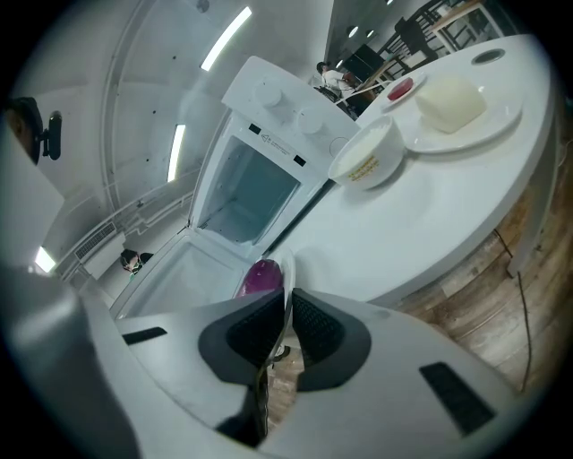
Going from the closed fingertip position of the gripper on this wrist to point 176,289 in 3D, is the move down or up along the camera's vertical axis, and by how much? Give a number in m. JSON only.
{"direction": "down", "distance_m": 0.096}

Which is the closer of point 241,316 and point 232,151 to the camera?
point 241,316

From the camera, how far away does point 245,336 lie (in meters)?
0.06

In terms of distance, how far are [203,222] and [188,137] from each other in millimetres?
4319

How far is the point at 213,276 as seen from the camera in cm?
31.4

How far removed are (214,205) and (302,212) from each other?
294mm

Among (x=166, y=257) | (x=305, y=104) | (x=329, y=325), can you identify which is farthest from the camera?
(x=166, y=257)

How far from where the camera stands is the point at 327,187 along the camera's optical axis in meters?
0.29

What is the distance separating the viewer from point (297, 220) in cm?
33.7

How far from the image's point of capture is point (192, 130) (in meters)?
2.90

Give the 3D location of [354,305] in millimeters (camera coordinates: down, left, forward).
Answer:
(52, -43, 73)

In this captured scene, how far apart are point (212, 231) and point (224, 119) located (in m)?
0.30

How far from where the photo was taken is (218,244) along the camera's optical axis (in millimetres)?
375

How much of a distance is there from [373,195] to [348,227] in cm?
4.7

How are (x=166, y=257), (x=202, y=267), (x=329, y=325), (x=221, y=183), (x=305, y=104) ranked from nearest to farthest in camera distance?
(x=329, y=325), (x=305, y=104), (x=166, y=257), (x=202, y=267), (x=221, y=183)

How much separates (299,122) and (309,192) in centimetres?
13.5

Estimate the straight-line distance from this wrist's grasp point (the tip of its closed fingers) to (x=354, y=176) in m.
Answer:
0.12

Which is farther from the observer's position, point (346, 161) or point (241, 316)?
point (346, 161)

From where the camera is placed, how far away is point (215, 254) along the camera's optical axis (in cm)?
35.1

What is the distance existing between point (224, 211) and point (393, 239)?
51.6 cm

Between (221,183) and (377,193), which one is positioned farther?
(221,183)

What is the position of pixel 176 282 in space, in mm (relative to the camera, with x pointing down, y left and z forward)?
(138, 252, 245)

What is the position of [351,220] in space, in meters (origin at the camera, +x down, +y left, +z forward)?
(-0.003, -0.079, 0.155)

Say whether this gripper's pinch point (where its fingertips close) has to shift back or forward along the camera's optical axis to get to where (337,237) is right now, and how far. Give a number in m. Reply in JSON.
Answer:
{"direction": "forward", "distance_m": 0.056}

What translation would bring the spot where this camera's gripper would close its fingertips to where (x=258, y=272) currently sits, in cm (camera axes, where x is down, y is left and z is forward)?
(0.4, 2.5, 4.1)

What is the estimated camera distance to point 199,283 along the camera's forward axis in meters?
0.28

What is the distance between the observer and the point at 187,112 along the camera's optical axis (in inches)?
92.24
